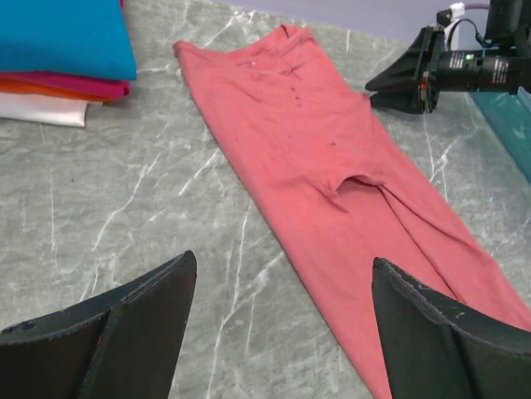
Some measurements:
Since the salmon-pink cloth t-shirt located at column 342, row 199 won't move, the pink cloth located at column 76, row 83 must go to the right in the image to meet it.
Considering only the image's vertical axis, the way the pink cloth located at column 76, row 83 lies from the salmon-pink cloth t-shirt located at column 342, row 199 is up.
